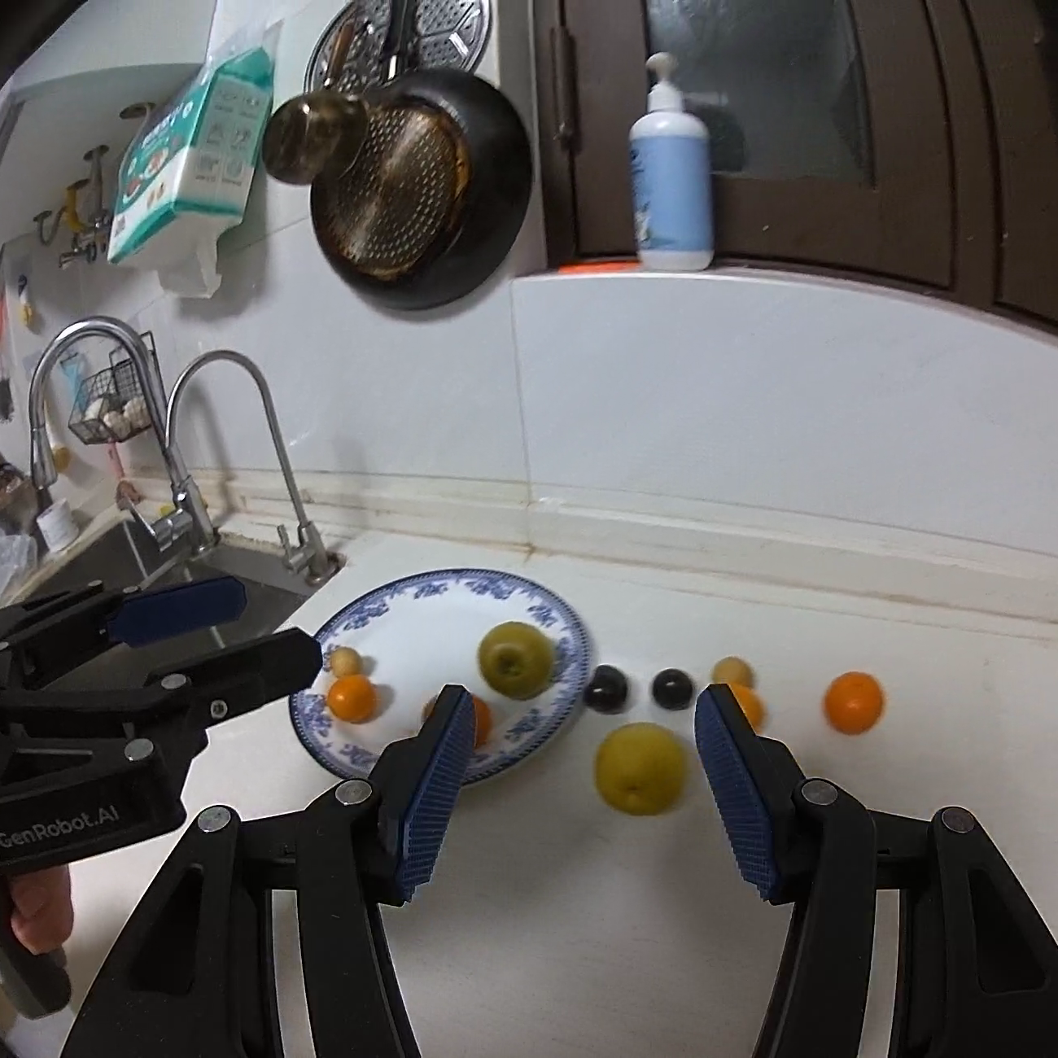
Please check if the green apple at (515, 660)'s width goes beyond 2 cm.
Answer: Yes
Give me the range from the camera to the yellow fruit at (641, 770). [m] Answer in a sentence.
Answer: From the lens, the yellow fruit at (641, 770) is about 0.230 m away.
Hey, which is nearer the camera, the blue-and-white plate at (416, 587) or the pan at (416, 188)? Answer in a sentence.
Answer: Looking at the blue-and-white plate at (416, 587) and the pan at (416, 188), the camera sits closer to the pan.
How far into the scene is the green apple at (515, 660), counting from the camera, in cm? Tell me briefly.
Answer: The green apple at (515, 660) sits 30.3 cm from the camera.
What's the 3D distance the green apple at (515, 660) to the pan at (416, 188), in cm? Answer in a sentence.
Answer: The distance separating the green apple at (515, 660) and the pan at (416, 188) is roughly 35.4 cm.
